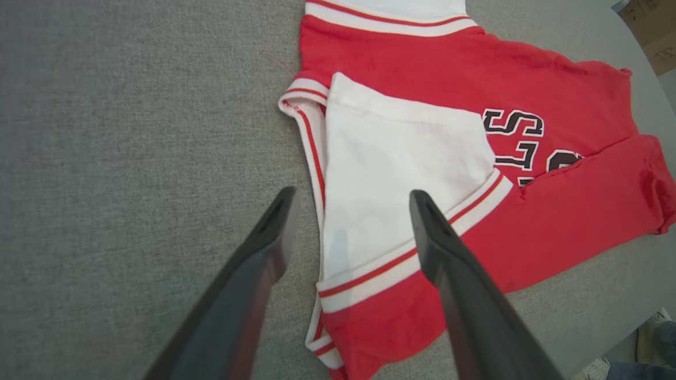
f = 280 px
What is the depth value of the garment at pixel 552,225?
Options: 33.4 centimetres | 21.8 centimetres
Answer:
21.8 centimetres
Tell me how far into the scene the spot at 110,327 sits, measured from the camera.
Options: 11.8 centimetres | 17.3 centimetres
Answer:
11.8 centimetres
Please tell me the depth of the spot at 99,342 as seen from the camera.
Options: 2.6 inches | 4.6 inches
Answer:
4.6 inches
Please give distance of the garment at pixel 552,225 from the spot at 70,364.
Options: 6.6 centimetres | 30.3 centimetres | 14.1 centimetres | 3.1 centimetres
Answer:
30.3 centimetres
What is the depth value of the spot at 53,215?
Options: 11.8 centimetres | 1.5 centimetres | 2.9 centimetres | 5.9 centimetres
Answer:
11.8 centimetres
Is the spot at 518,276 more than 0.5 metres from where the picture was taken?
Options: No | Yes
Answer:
No
